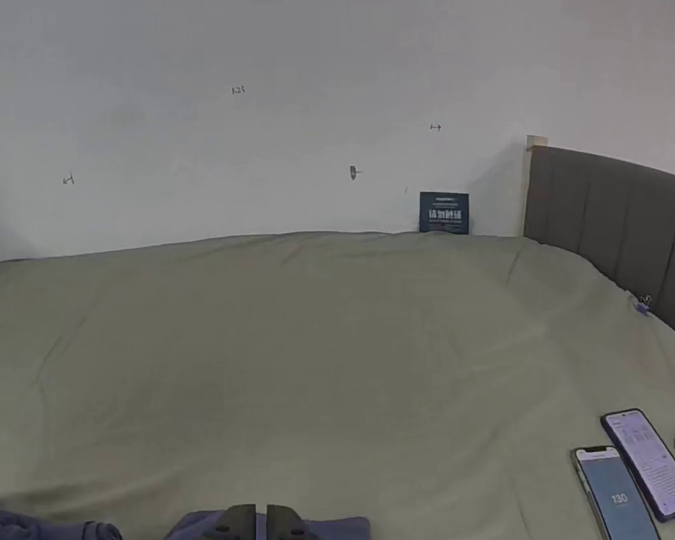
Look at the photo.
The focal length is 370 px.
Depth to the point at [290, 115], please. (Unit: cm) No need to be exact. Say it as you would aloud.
one hundred eleven centimetres
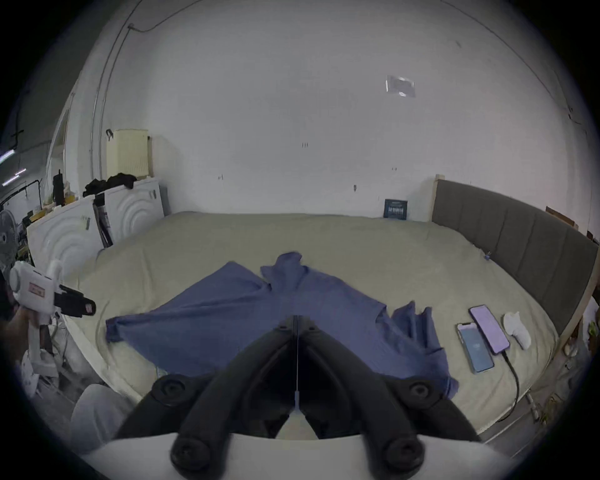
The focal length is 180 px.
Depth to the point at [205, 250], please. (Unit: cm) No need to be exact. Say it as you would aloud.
sixty-four centimetres
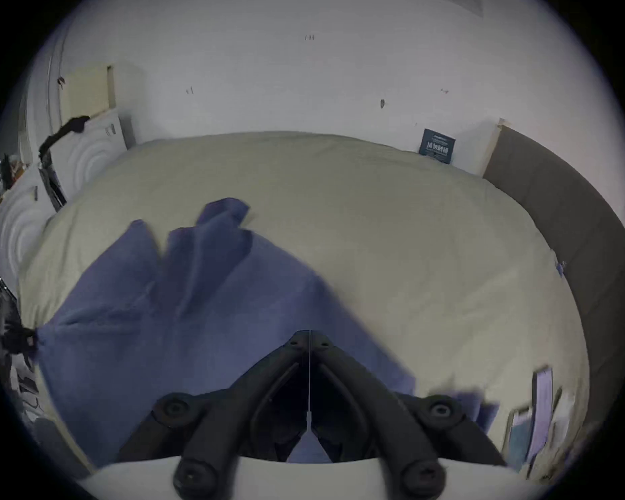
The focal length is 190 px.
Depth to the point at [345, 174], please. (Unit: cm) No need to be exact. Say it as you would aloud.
forty-one centimetres
